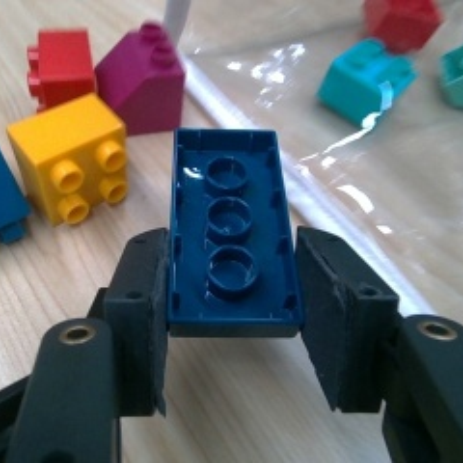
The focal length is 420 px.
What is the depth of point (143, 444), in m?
0.110
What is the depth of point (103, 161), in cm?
13.4
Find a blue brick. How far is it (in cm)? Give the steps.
Pixel: (234, 298)
Edges: (172, 233), (290, 233)
Size in pixels = 290 - 172 = 118 px
Real size ≈ 2.7 cm
Depth = focal length × real size / size in pixels = 420 × 2.7 / 118 = 9.6 cm
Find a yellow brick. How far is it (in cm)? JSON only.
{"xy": [70, 139], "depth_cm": 12.8}
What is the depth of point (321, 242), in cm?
9.0
